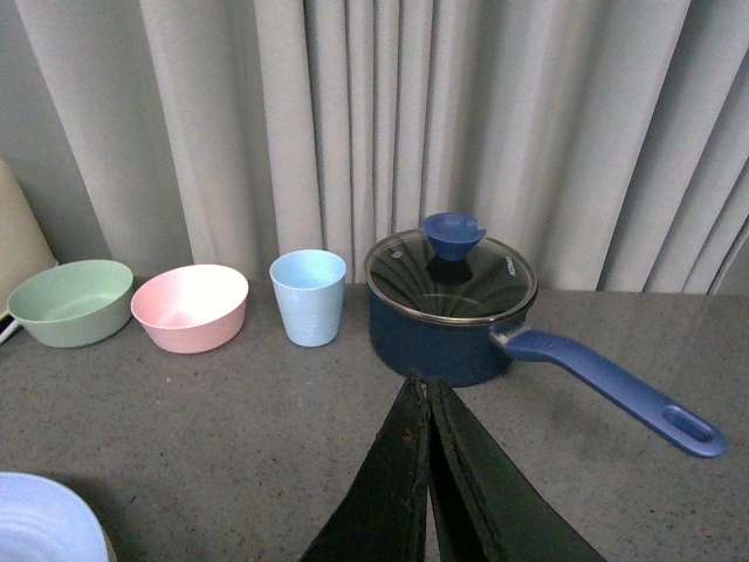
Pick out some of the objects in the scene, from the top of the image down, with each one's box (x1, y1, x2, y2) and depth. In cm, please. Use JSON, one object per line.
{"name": "grey curtain", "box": [0, 0, 749, 293], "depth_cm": 49.1}
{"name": "beige cone-shaped object", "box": [0, 158, 56, 318], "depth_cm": 52.1}
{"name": "dark blue saucepan", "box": [365, 213, 727, 458], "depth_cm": 38.6}
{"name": "small blue bowl", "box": [421, 213, 486, 261], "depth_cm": 42.3}
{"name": "light blue cup", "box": [269, 249, 346, 347], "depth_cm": 52.1}
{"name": "green bowl", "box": [8, 260, 133, 348], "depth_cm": 54.3}
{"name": "pink bowl", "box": [131, 265, 249, 354], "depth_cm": 53.8}
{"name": "white plate", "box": [0, 473, 110, 562], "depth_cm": 30.0}

